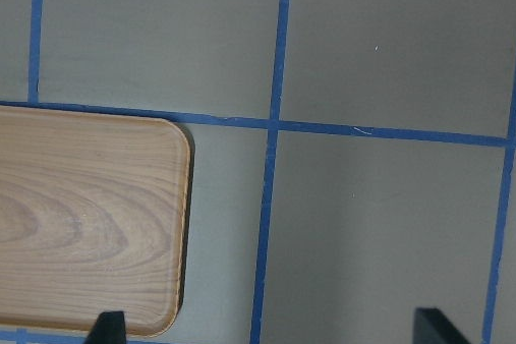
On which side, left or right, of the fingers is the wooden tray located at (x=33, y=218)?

left

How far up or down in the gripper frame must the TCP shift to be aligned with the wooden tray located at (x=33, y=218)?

Down: 4.6cm

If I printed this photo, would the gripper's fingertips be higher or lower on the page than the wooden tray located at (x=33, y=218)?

Lower

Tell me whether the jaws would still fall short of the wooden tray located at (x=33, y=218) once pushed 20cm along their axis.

Yes

